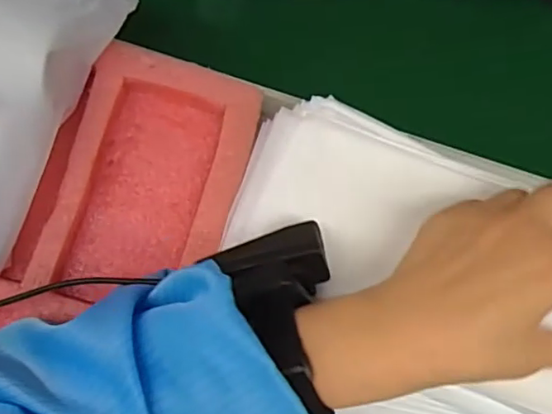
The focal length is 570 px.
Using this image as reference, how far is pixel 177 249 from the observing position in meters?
0.35

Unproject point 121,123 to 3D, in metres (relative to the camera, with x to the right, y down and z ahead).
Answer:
(-0.099, -0.053, 0.360)

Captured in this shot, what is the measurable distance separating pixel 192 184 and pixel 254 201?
0.05 m

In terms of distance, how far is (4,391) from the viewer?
25.0 centimetres

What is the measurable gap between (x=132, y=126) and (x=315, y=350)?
18.4 centimetres

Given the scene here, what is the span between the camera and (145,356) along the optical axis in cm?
26.4

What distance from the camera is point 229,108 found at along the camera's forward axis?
0.35 m

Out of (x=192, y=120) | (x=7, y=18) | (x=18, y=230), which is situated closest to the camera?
(x=7, y=18)

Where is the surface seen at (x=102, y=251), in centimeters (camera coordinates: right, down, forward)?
(-10.7, 2.8, 34.7)

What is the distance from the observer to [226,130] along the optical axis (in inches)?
13.67

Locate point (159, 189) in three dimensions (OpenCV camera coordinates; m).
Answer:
(-0.074, -0.011, 0.354)

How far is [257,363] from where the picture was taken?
0.24 metres

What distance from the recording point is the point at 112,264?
0.35 m

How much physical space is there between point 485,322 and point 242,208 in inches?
5.65

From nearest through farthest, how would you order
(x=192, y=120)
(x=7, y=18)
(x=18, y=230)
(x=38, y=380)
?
(x=38, y=380), (x=7, y=18), (x=18, y=230), (x=192, y=120)

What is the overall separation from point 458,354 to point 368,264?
0.08 meters

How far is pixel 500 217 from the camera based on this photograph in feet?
0.93

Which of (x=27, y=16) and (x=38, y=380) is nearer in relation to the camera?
(x=38, y=380)

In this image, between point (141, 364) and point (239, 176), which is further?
point (239, 176)

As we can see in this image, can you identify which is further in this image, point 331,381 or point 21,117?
point 21,117

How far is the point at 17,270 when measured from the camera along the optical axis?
0.34 metres

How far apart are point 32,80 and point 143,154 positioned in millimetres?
82

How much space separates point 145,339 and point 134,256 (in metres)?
0.09
